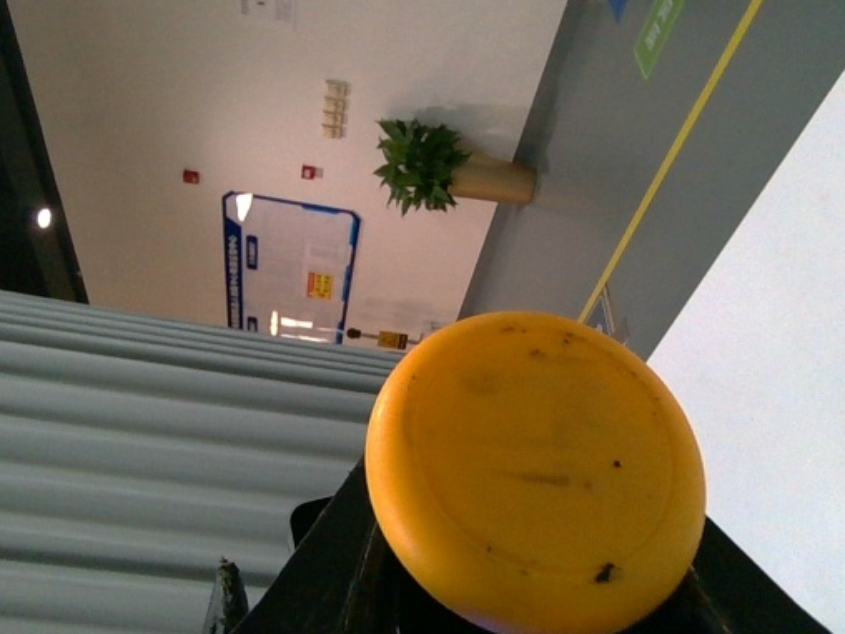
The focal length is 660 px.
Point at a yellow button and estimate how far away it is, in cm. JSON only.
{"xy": [533, 460], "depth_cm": 6.7}
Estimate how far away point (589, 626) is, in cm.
6.2
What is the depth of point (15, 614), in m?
1.541
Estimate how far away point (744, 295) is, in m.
0.512
